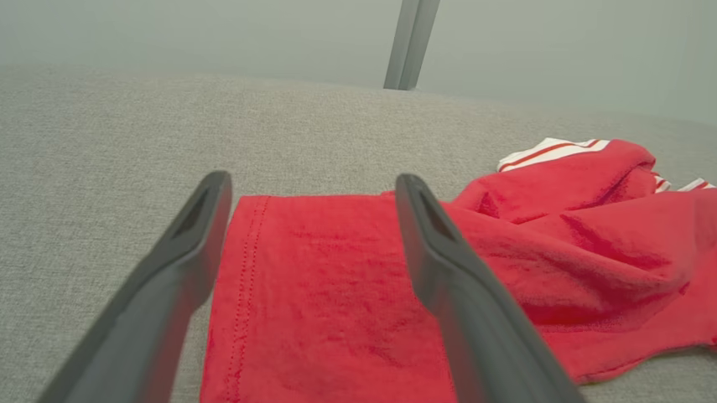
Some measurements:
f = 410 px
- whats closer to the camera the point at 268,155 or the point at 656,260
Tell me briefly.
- The point at 656,260.
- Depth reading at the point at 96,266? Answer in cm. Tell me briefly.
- I'd say 20.8 centimeters.
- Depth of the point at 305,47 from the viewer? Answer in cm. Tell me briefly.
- 73.7 centimeters from the camera.
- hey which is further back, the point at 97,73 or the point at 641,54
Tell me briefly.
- The point at 641,54 sits farther back.
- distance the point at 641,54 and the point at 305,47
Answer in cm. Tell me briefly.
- 68.5 centimeters or so.
